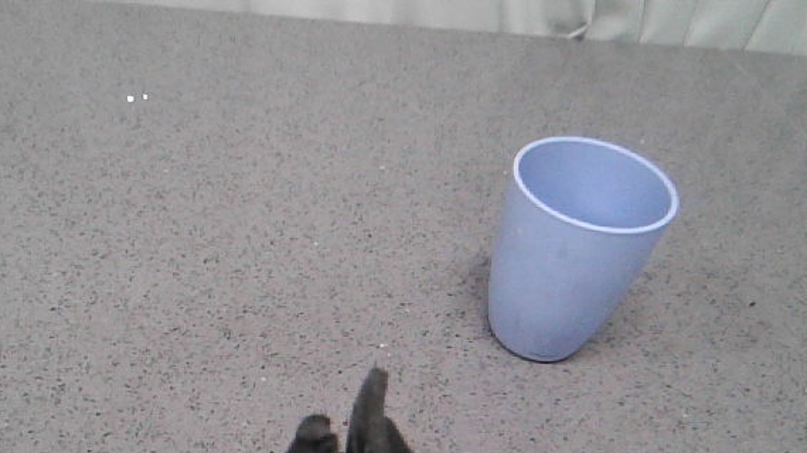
Operator: Need the blue cup's length. I need it in inches.
Robot: 4.7 inches
Operator: The blue cup width? I need it in inches.
Robot: 2.8 inches
